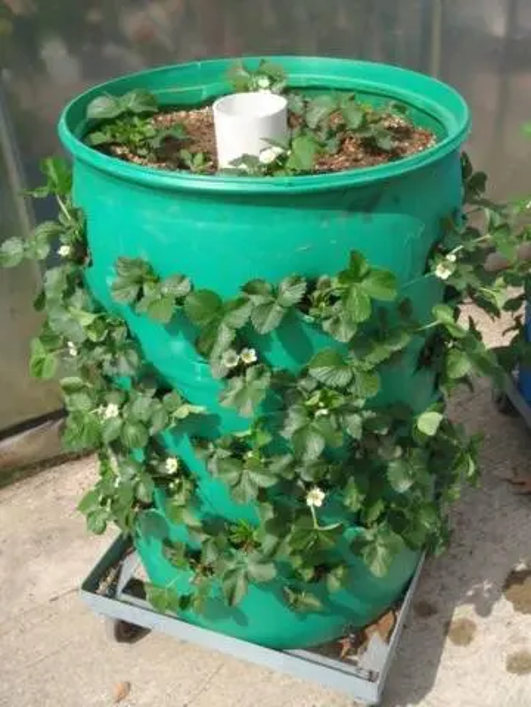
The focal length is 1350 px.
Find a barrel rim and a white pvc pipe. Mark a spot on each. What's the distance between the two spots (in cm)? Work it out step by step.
Barrel rim: at (303, 74), depth ≈ 221.2 cm
White pvc pipe: at (248, 124), depth ≈ 195.4 cm
Offset across the image ≈ 15.3 cm
Depth offset = 221.2 - 195.4 = 25.8 cm
Distance = √(offset across the image² + depth offset²) = √(15.3² + 25.8²) = 30.0 cm
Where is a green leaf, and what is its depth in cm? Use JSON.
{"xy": [247, 391], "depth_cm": 187.8}
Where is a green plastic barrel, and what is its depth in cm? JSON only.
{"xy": [272, 252], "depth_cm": 184.6}
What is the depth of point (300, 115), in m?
2.12
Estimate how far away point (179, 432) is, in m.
2.04
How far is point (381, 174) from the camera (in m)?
1.81
